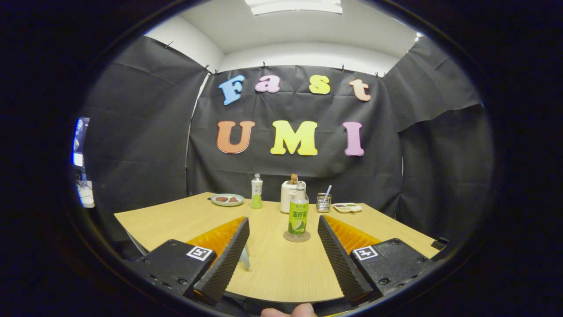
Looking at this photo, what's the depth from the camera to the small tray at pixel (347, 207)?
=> 0.714 m
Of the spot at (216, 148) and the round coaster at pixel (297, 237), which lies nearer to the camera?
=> the round coaster at pixel (297, 237)
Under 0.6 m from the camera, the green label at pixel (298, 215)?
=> yes
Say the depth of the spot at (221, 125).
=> 1.038 m
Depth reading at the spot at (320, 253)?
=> 0.312 m
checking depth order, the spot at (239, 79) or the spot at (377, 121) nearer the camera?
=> the spot at (377, 121)
